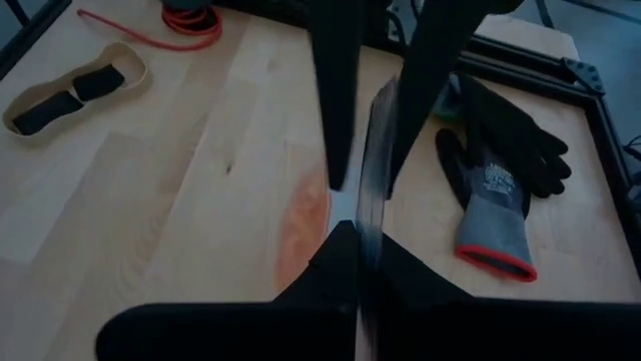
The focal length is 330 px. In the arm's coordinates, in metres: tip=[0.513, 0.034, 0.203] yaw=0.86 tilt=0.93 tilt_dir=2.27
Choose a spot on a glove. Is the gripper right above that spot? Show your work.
Glove: at (493, 197)
Going straight down, the gripper lands at: (355, 237)
Offset right in the image ≈ 0.221 m
Offset up in the image ≈ 0.136 m
Image right, in the arm's axes = (cos(yaw), sin(yaw)) = (cos(0.86), sin(0.86)) = (0.652, 0.758)
Image up, in the arm's axes = (-sin(yaw), cos(yaw)) = (-0.758, 0.652)
Move = offset right · image right + offset up · image up = 0.221 · (0.652, 0.758) + 0.136 · (-0.758, 0.652) = (0.041, 0.256) m
New position = tip + move = (0.513, 0.034) + (0.041, 0.256) = (0.554, 0.290) m
Distance to move = √(0.041² + 0.256²) = 0.259 m
Lined up (within 0.02 m)? 0.259 ≥ 0.02, so no
